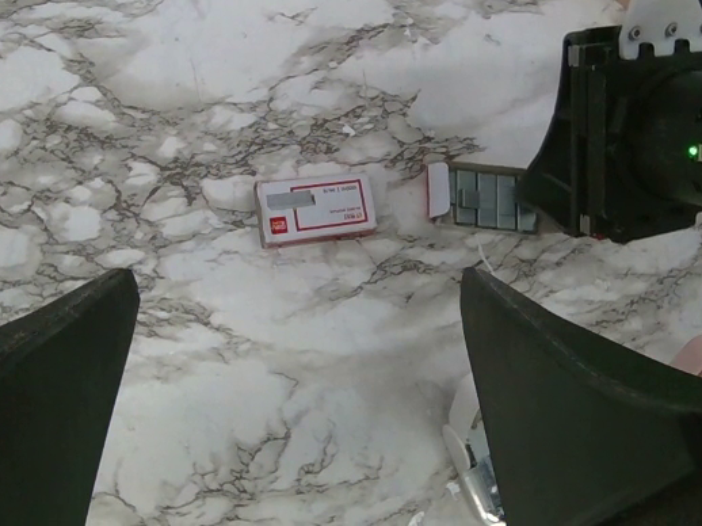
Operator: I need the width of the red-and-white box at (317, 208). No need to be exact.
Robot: 4 centimeters.
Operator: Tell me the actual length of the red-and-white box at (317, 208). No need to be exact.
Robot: 7 centimeters.
